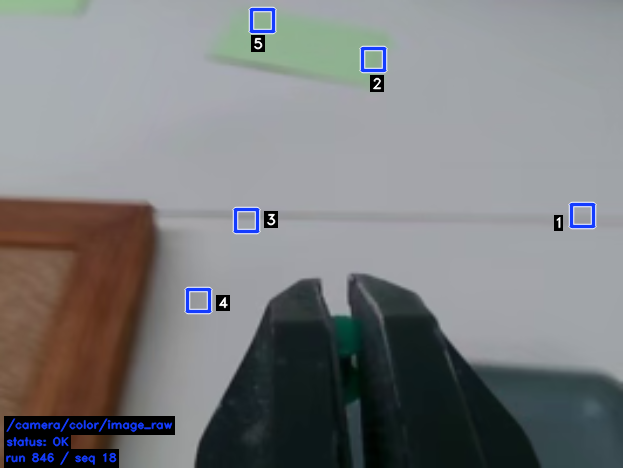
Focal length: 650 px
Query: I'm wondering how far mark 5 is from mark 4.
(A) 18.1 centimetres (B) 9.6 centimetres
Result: (A) 18.1 centimetres
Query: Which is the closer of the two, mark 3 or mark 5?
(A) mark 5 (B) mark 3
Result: (B) mark 3
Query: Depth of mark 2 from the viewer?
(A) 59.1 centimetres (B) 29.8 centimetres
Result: (B) 29.8 centimetres
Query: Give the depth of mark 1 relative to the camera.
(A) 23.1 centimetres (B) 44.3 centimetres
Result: (A) 23.1 centimetres
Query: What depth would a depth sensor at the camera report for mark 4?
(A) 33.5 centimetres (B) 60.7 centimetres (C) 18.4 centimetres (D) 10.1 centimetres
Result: (C) 18.4 centimetres
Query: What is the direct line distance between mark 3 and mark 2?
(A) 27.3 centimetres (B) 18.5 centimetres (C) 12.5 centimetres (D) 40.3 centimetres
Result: (C) 12.5 centimetres
